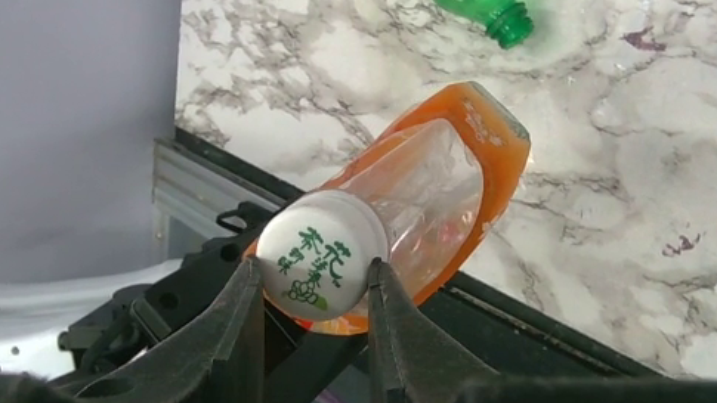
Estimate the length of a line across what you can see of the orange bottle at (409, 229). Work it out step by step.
Actual size: about 5.2 cm
Edges: (353, 159), (448, 278)
Size in the image = sqrt((448 - 353)^2 + (278 - 159)^2) = 152 px
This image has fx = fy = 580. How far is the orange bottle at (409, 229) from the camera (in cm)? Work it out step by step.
Distance from the camera = focal length * actual size / size in the image = 580 * 5.2 / 152 = 19.8 cm
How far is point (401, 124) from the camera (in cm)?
19.5
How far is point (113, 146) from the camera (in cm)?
73.3
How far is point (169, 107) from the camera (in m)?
0.771
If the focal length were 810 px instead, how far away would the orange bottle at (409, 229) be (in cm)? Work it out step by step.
Distance from the camera = focal length * actual size / size in the image = 810 * 5.2 / 152 = 27.7 cm
